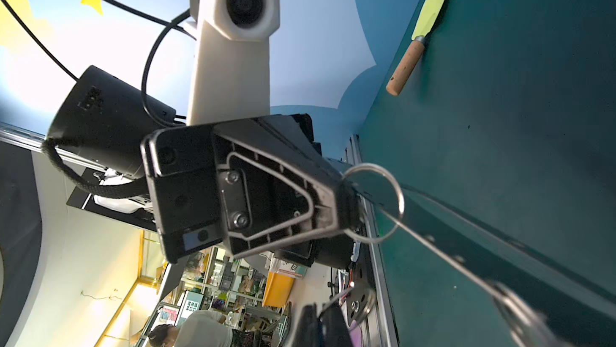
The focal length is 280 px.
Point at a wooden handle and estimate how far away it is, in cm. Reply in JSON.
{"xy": [415, 51], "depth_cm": 42.7}
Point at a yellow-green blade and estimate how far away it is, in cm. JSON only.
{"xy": [434, 0], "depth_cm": 43.7}
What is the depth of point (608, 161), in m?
0.15
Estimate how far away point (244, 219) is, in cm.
13.6
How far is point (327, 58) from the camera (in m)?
0.63
